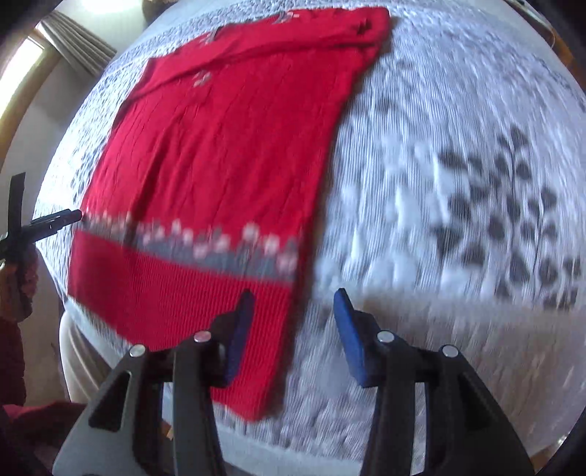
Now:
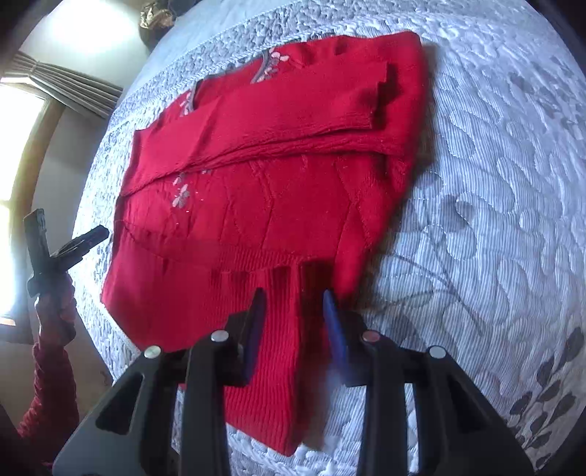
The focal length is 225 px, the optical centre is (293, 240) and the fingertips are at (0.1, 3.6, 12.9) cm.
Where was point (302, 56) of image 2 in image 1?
[310, 15]
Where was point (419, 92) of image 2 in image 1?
[384, 29]
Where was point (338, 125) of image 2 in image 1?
[337, 34]
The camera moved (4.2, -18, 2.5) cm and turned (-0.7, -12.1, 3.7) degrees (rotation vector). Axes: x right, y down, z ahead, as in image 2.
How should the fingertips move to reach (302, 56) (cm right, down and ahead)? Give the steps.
In image 1: (310, 15)
Lens distortion: too large to triangulate
Depth by eye ≈ 19.7 cm
Right of the camera ≈ 1.0 cm
Down from the camera ≈ -21.6 cm
Offset = (right, down, depth) − fingertips = (1.0, -21.6, 19.7) − (0.1, 3.6, 12.9) = (0.9, -25.2, 6.8) cm
Would the fingertips close on that exact spot? no
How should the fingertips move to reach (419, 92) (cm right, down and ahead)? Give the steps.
In image 1: (384, 29)
Lens distortion: too large to triangulate
Depth by eye ≈ 12.1 cm
Right of the camera ≈ 9.4 cm
Down from the camera ≈ -11.1 cm
Offset = (right, down, depth) − fingertips = (9.4, -11.1, 12.1) − (0.1, 3.6, 12.9) = (9.3, -14.7, -0.8) cm
Would the fingertips close on that exact spot? no
